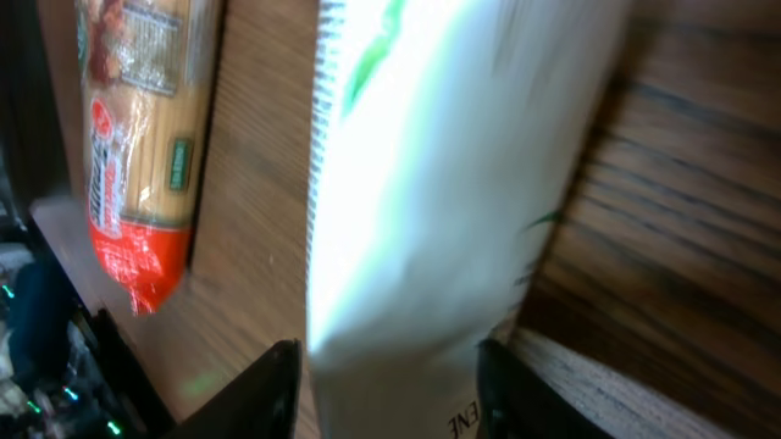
What's the fingertip-to-target distance if the target is the long packet seen at x=148, y=38?

It measures 0.155 metres.

